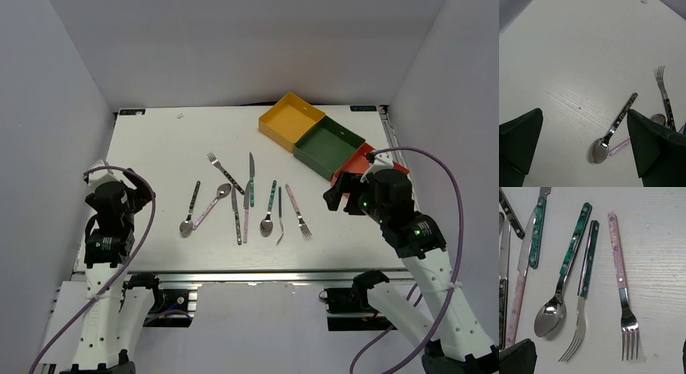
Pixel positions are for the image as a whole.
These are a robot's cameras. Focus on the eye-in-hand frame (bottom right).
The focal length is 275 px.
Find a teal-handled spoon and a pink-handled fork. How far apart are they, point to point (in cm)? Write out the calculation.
Teal-handled spoon: at (562, 273), depth ≈ 40.9 cm
Pink-handled fork: at (620, 276), depth ≈ 38.8 cm
Difference in the image plane ≈ 8.6 cm
Depth difference = 40.9 - 38.8 = 2.1 cm
Distance = √(difference in the image plane² + depth difference²) = √(8.6² + 2.1²) = 8.9 cm
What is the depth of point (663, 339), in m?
0.366
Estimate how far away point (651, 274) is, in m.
0.378
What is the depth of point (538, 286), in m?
0.432
